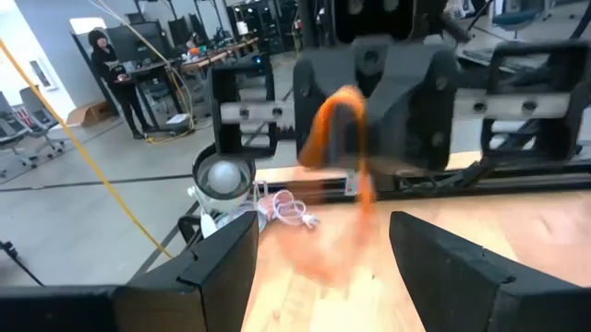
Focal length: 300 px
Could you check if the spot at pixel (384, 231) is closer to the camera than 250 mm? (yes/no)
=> no
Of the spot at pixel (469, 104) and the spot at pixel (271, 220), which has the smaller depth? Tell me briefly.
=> The spot at pixel (469, 104), it seems.
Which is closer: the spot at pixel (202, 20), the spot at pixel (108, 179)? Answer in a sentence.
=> It looks like the spot at pixel (108, 179) is nearer.
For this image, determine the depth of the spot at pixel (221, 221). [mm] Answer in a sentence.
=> The spot at pixel (221, 221) sits about 578 mm away.
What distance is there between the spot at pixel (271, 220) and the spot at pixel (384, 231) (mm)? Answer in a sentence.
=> It's about 228 mm.
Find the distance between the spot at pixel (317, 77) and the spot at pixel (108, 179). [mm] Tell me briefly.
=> Close to 4002 mm.
